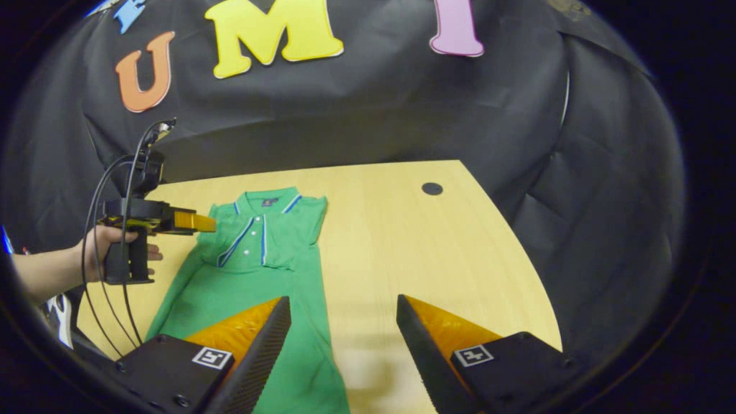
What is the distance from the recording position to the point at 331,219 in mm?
480

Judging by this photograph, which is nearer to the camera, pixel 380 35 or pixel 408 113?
pixel 380 35

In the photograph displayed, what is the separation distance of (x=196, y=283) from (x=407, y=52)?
2.384ft

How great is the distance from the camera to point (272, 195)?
555 millimetres

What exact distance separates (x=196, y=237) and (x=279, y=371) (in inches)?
15.71

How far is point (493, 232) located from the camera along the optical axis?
16.40 inches

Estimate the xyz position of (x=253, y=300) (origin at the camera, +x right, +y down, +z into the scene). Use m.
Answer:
(-0.179, 0.174, 0.309)

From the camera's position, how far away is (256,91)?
469 mm

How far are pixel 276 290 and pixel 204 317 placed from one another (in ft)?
0.475

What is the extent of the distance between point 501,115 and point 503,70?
0.158 metres

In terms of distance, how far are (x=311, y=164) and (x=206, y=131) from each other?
0.352 m

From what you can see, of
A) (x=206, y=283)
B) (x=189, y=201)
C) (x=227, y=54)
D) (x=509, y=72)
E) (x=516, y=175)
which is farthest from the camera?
(x=516, y=175)

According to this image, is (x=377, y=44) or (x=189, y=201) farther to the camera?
(x=189, y=201)

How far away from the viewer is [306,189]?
57.4 centimetres

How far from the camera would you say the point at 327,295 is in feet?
1.071

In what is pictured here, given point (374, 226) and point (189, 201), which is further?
point (189, 201)

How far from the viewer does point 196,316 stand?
0.263 m

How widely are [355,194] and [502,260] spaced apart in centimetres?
36.7

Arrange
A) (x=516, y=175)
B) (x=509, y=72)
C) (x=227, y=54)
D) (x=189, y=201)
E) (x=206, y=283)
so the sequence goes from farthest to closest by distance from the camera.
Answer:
(x=516, y=175) → (x=189, y=201) → (x=509, y=72) → (x=227, y=54) → (x=206, y=283)

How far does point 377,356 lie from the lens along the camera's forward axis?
24.1 centimetres

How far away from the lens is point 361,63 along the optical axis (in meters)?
0.446

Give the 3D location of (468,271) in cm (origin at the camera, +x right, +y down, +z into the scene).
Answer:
(17.3, 12.3, 34.9)

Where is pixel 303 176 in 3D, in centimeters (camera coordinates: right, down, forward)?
(-18.1, -10.0, 62.9)
